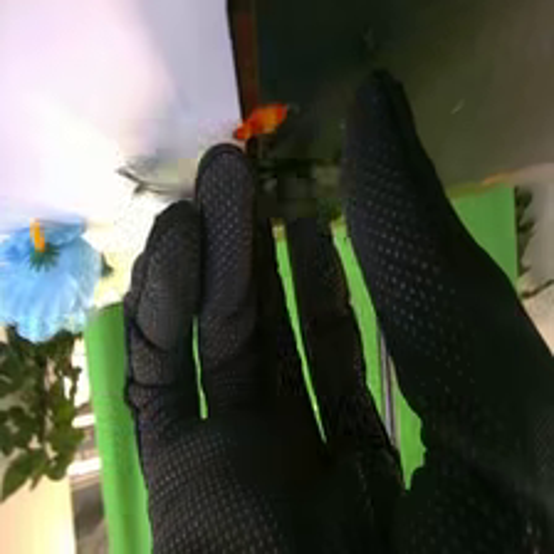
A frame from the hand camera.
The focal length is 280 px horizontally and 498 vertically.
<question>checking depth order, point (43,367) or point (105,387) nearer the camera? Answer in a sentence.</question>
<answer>Point (105,387) is closer to the camera.</answer>
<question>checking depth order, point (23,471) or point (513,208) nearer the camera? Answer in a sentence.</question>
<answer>Point (513,208) is closer to the camera.</answer>
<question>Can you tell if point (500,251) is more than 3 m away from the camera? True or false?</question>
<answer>false</answer>
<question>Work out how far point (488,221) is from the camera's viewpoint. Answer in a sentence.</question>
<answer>That's 1.26 m.</answer>
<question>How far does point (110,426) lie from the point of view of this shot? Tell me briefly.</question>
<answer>Somewhere near 1.26 m.</answer>
